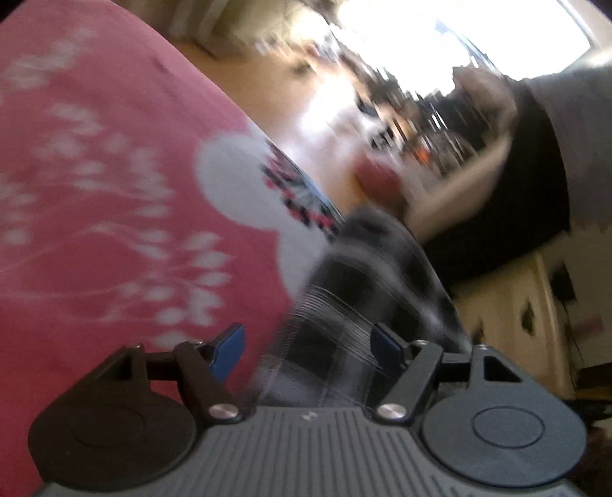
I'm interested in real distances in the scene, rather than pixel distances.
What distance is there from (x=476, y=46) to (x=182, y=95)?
2.882 metres

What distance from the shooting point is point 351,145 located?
1534 mm

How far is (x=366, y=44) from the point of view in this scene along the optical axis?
218.6 centimetres

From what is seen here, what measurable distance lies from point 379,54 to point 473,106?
169.7cm

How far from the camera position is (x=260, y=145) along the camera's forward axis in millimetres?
243

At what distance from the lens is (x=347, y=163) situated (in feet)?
4.585

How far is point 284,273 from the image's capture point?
0.200 m

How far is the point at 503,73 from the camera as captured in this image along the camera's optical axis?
95.3 cm

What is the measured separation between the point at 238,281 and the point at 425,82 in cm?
293.1

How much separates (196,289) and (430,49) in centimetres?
296.2

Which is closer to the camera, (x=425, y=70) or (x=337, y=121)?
(x=337, y=121)

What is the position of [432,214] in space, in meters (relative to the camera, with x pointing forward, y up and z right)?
(1.176, 0.219, 0.554)

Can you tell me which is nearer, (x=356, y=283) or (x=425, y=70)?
(x=356, y=283)

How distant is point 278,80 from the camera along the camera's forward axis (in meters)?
1.429

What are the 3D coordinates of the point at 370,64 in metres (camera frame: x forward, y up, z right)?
(2.292, 1.976, 0.615)

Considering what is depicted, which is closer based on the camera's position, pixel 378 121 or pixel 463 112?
pixel 463 112

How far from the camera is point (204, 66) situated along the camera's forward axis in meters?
1.114
